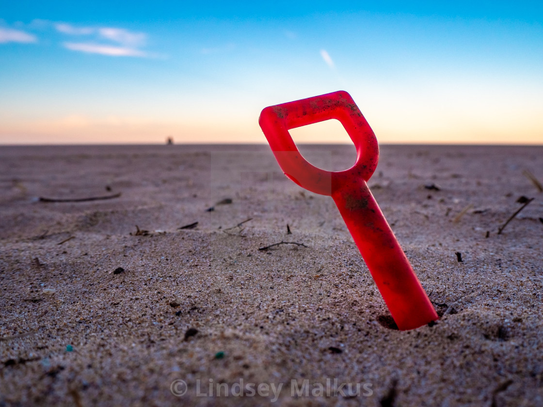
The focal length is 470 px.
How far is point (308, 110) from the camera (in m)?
0.338
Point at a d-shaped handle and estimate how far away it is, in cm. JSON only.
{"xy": [316, 114], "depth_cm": 34.2}
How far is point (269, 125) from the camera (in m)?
0.324
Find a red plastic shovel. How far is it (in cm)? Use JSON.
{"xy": [351, 197], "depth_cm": 31.2}
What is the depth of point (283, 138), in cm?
32.0
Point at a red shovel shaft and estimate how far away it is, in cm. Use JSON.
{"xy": [383, 256], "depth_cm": 30.3}
